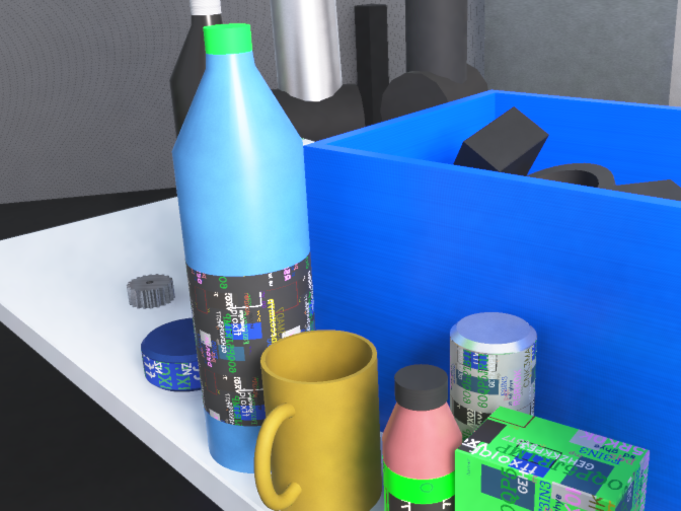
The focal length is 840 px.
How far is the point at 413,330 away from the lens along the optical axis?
59.9 centimetres

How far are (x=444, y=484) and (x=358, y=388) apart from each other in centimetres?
8.6

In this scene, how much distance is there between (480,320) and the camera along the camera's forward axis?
0.523 m

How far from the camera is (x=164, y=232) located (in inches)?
44.73

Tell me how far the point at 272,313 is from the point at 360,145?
0.159 m

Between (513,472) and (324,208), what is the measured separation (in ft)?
0.841

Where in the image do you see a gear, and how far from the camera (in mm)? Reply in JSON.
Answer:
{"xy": [150, 291], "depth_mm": 895}

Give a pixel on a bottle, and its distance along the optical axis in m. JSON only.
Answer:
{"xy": [240, 237], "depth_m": 0.548}

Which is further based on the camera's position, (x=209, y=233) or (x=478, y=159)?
(x=478, y=159)

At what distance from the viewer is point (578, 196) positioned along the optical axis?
48.1cm

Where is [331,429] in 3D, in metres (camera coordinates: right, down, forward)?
(-0.005, 0.109, 0.529)

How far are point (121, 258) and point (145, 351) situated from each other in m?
0.344

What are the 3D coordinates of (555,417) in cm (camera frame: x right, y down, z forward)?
(13.9, 10.4, 53.8)

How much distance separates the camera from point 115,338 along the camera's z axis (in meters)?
0.838

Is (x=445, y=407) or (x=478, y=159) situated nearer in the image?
(x=445, y=407)

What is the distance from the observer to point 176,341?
2.443ft

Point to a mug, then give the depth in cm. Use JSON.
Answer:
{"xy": [319, 424], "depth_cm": 52.7}

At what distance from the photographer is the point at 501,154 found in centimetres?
61.5

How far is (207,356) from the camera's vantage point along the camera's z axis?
0.593 metres

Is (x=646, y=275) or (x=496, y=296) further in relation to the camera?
(x=496, y=296)
